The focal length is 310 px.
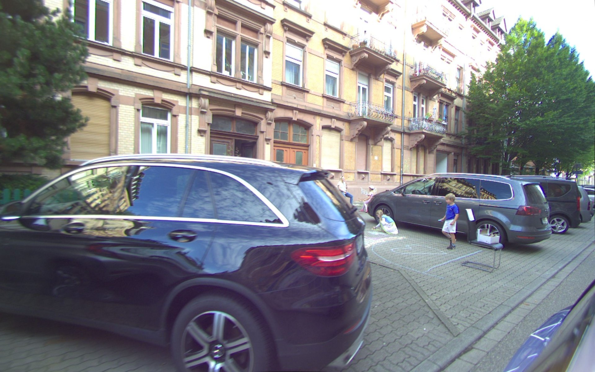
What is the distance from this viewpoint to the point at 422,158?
2299 centimetres

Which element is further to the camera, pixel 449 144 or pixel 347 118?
pixel 449 144

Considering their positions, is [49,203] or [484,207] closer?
[49,203]

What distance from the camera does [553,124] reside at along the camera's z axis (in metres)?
19.8

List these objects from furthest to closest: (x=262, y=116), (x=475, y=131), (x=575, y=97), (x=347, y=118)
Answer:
(x=475, y=131) > (x=575, y=97) > (x=347, y=118) > (x=262, y=116)

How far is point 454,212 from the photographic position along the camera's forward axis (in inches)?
273

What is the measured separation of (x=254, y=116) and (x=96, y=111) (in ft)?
19.2

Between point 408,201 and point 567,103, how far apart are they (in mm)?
20588

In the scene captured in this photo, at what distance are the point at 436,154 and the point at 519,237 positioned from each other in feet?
62.0

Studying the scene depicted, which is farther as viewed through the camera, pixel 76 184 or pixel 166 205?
pixel 76 184

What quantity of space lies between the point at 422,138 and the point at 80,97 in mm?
19162

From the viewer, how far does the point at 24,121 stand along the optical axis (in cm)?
672

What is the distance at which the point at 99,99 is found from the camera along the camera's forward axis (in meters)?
9.89

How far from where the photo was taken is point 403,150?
21.0 metres

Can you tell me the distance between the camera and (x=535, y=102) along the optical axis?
23299 millimetres

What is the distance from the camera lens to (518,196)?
272 inches

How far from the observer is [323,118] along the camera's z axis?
1611 centimetres

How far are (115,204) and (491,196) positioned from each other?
7766 mm

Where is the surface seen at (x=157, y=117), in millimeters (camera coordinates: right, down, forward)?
(-5051, -2315, 11448)

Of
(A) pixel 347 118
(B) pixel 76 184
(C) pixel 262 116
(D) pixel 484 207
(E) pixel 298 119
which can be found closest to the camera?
(B) pixel 76 184

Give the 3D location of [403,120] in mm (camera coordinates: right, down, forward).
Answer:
(7540, -4063, 20986)

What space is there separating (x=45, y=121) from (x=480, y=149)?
1074 inches

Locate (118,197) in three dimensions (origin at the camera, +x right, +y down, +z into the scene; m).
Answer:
(-1.39, 0.11, 2.45)
